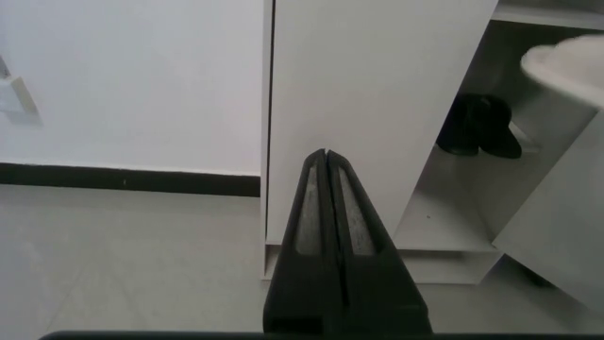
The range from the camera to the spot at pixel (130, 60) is 57.6cm.
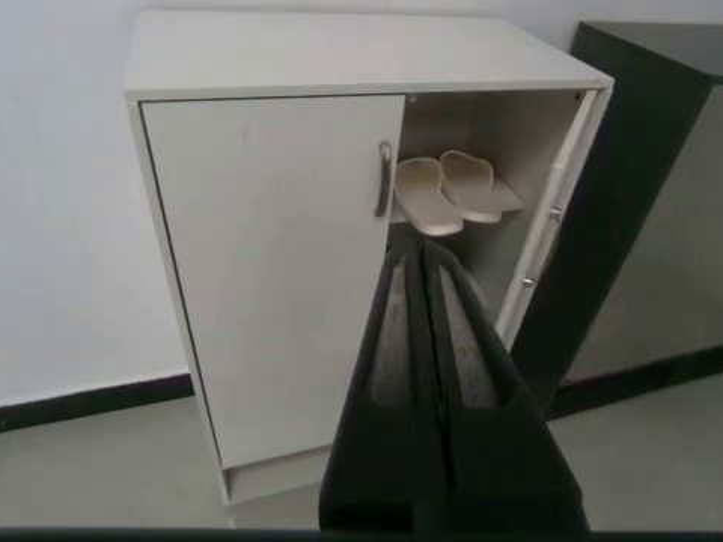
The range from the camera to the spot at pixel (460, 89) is 45.4cm.
